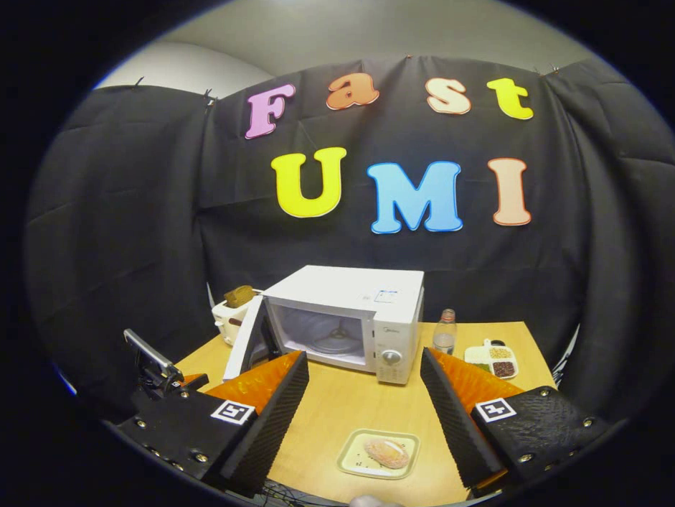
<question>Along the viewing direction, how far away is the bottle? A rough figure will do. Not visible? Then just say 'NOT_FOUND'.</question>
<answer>46cm.</answer>
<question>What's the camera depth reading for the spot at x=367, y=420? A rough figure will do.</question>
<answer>38cm.</answer>
